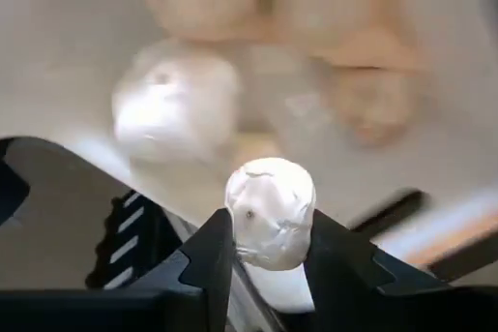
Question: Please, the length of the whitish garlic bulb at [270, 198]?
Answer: Estimated 3.6 centimeters.

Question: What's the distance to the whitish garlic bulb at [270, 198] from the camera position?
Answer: Somewhere near 10.1 centimeters.

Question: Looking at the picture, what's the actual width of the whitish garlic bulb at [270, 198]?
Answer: Probably around 2.6 centimeters.

